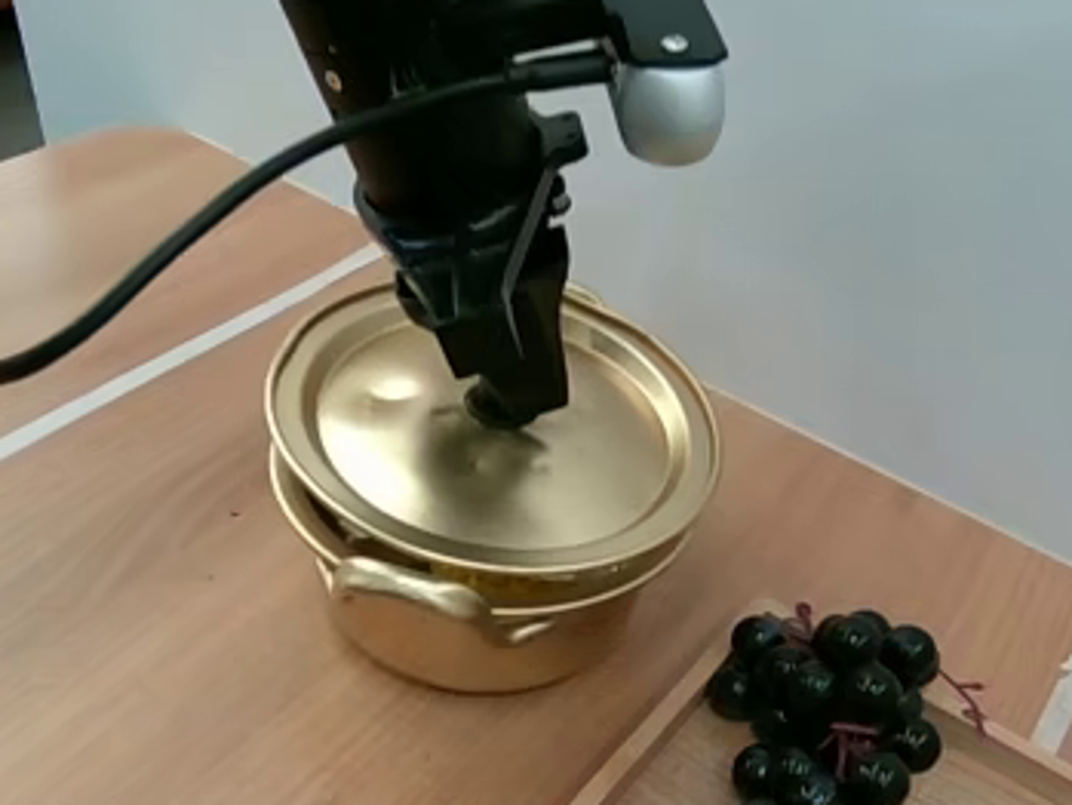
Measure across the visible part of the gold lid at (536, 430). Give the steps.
Real size ≈ 17.2 cm
Edge pixels: (271, 426), (716, 434)
Size in pixels = √((716 − 271)² + (434 − 426)²) = 445 px
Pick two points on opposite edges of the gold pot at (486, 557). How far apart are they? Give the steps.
Real size ≈ 16.1 cm
Edge pixels: (274, 488), (711, 488)
Size in pixels = 711 − 274 = 437 px
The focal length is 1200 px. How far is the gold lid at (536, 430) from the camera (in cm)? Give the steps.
Depth = focal length × real size / size in pixels = 1200 × 17.2 / 445 = 46.4 cm
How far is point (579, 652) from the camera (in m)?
0.467
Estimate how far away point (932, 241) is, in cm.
53.7
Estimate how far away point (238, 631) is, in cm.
47.5
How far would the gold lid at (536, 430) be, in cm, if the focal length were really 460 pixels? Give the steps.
Depth = focal length × real size / size in pixels = 460 × 17.2 / 445 = 17.8 cm
